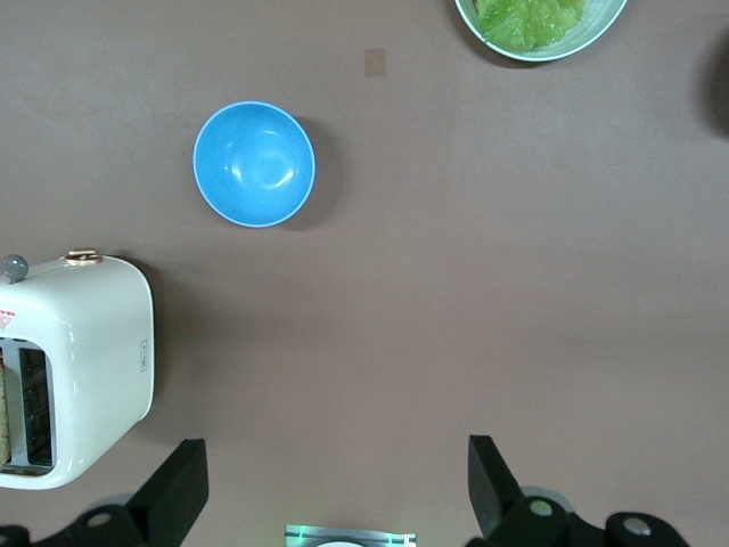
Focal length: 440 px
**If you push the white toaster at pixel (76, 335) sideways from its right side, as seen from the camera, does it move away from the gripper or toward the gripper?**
away from the gripper

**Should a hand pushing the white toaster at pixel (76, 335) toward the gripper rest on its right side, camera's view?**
no

